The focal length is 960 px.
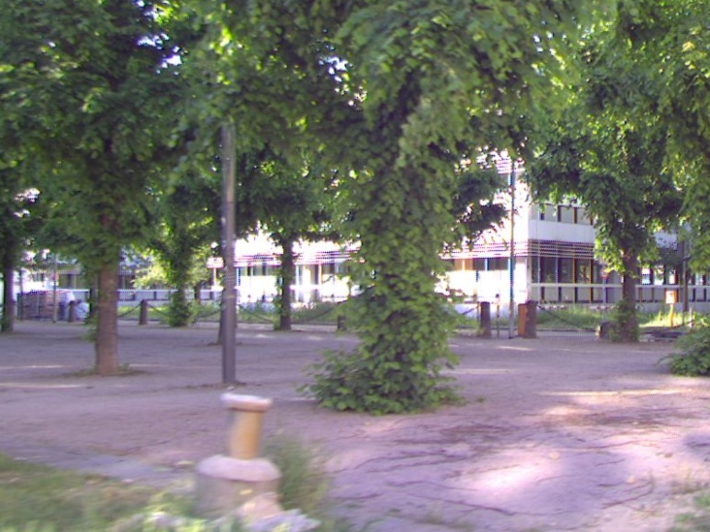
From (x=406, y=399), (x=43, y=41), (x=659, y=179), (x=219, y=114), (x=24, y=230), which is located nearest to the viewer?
(x=406, y=399)

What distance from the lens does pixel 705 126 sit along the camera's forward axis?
48.8 feet

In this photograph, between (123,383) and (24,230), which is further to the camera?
(24,230)

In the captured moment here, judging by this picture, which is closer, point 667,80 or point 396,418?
point 396,418

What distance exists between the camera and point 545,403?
1051cm

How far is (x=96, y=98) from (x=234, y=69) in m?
4.16

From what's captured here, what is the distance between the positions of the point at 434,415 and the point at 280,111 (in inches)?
159

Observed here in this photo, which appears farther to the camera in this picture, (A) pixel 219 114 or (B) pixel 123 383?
(B) pixel 123 383

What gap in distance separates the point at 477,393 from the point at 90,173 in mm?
7743

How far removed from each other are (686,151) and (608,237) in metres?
9.38

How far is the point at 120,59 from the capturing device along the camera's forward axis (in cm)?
1554

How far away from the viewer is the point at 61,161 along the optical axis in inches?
586

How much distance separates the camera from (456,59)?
821cm

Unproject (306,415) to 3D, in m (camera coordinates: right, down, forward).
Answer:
(-0.50, 1.52, 10.26)

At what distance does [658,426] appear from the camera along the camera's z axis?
330 inches

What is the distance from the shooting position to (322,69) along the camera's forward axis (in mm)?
11667

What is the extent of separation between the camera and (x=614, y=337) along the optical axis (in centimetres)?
2435

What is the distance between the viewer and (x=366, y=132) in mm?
10924

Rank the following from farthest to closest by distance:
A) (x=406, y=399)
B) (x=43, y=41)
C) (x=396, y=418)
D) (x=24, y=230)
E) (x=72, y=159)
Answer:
(x=24, y=230)
(x=72, y=159)
(x=43, y=41)
(x=406, y=399)
(x=396, y=418)

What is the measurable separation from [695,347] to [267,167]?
39.1 feet

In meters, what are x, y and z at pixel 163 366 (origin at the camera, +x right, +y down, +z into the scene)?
(-3.27, 1.70, 17.17)

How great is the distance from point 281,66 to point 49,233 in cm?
2103

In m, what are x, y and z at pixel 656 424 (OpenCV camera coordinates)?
(2.75, 1.39, 8.51)
